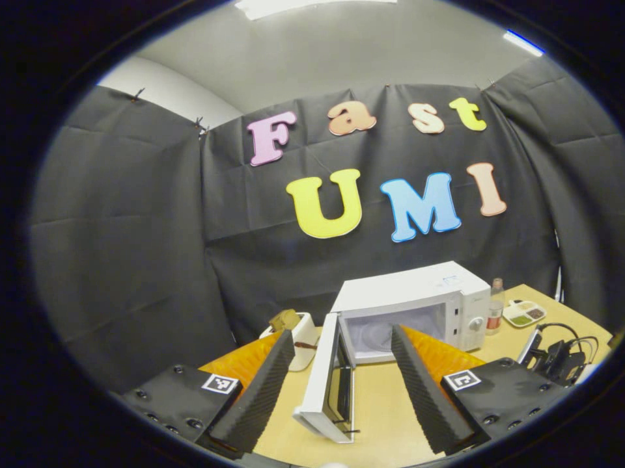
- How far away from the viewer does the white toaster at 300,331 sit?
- About 62 cm.
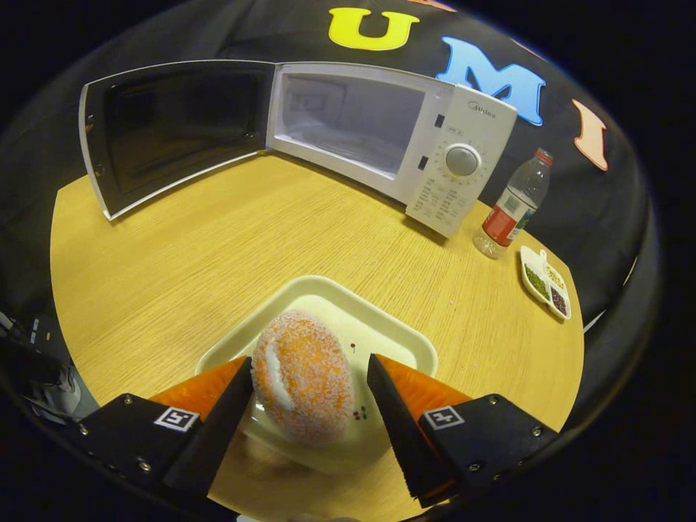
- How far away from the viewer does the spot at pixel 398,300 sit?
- About 23 cm.
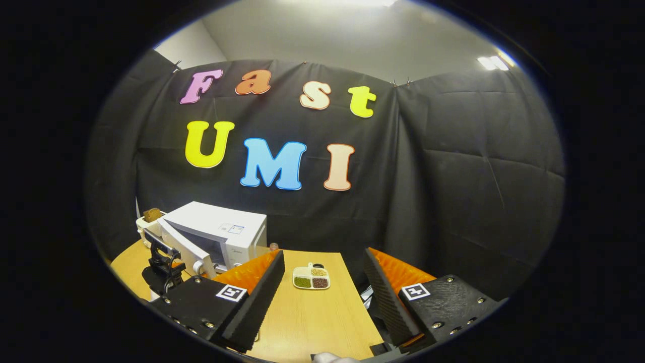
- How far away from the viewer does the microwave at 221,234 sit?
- About 42 cm.
